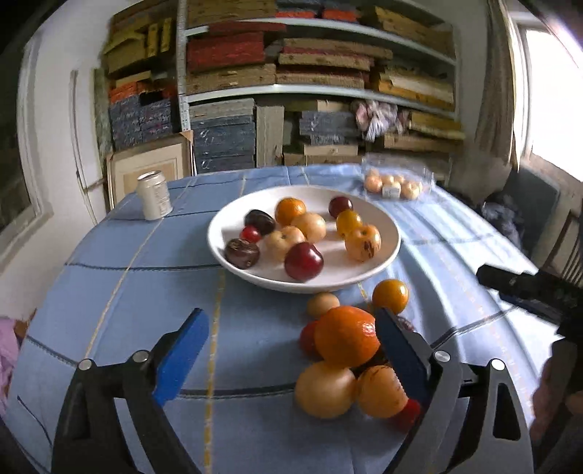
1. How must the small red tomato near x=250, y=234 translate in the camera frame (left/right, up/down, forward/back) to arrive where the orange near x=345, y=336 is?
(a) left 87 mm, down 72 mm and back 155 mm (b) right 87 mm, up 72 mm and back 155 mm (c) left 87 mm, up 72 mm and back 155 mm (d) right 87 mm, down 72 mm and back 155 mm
(d) right 87 mm, down 72 mm and back 155 mm
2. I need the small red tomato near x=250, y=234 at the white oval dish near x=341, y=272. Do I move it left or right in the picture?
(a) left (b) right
(b) right
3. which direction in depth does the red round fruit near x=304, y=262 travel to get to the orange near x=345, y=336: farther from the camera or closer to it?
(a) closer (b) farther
(a) closer
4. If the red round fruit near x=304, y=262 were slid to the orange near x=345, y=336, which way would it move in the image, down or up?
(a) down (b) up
(a) down
